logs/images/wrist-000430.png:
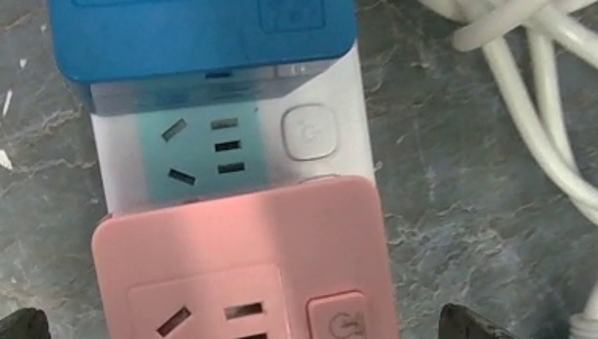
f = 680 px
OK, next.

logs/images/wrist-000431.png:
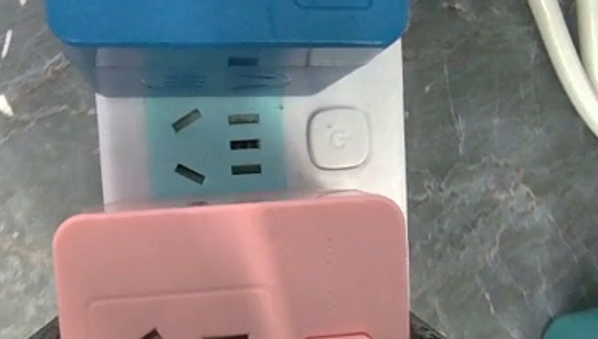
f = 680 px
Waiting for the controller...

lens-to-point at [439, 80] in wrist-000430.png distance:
238 millimeters.
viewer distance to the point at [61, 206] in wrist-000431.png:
199 millimeters.
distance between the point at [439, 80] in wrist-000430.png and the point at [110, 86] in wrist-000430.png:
135 millimeters.
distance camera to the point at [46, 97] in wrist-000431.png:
197 millimeters.
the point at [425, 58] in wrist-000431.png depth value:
219 millimeters.
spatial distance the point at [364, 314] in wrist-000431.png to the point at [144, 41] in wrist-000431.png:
56 millimeters.
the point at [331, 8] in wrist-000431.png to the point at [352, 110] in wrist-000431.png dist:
65 millimeters.
